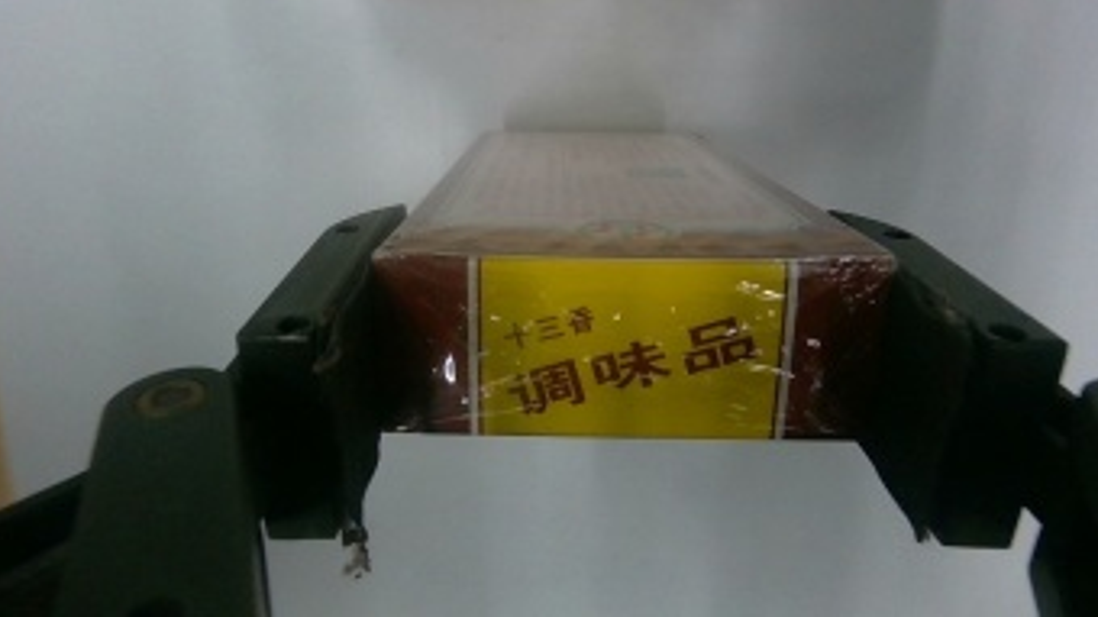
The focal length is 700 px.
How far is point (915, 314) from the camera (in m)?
0.075
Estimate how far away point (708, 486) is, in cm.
23.9
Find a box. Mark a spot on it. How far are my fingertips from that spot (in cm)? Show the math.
Where the fingertips would meet: pixel (596, 269), depth ≈ 11.2 cm
Box: pixel (631, 298), depth ≈ 7.6 cm
Forward = object depth - fingertip depth = 7.6 - 11.2 = -3.6 cm
Right of the fingertips ≈ 0.1 cm
Down from the fingertips ≈ 0.1 cm
Total distance = sqrt(forward^2 + right^2 + down^2) = sqrt((-3.6)^2 + 0.1^2 + 0.1^2) = 3.6 cm
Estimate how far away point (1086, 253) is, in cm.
21.5
